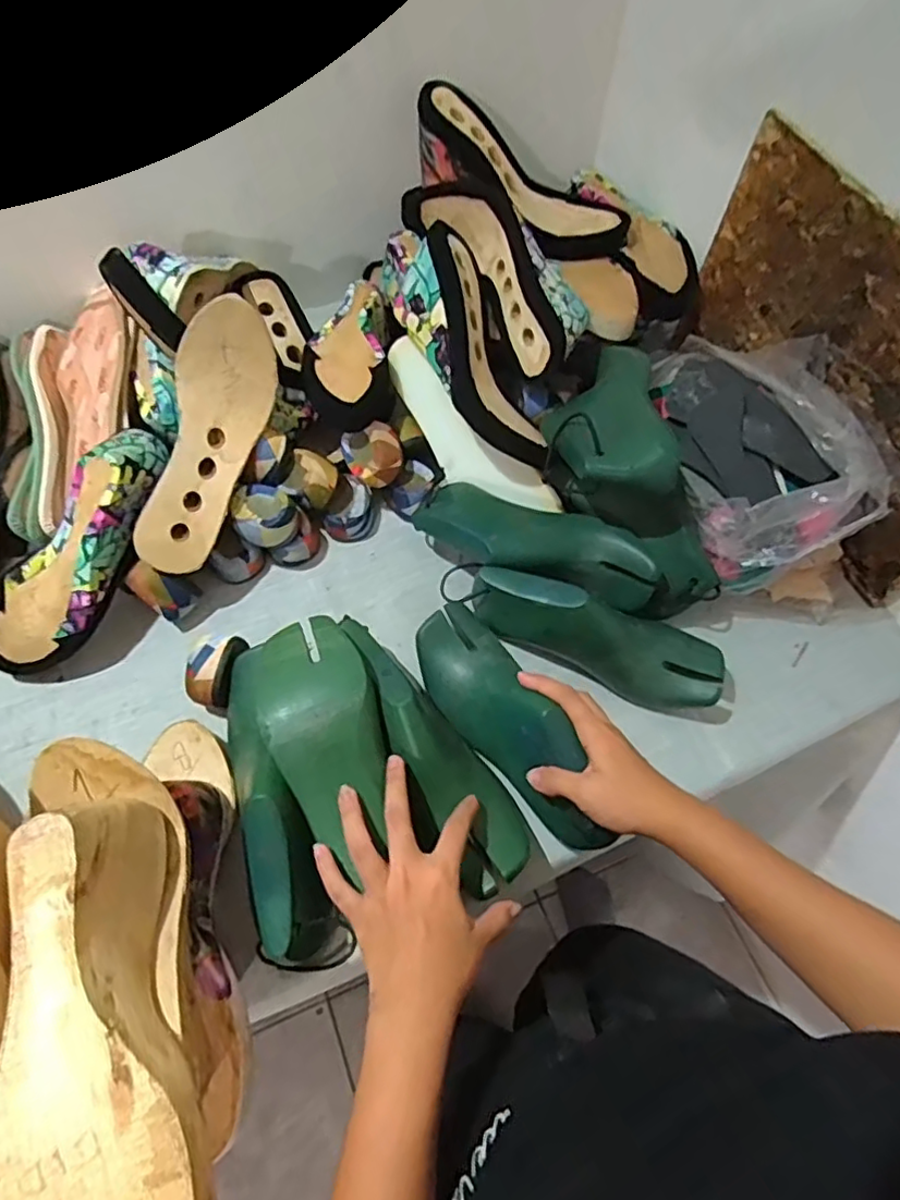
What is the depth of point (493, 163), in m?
0.633
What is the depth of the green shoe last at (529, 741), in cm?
52.4
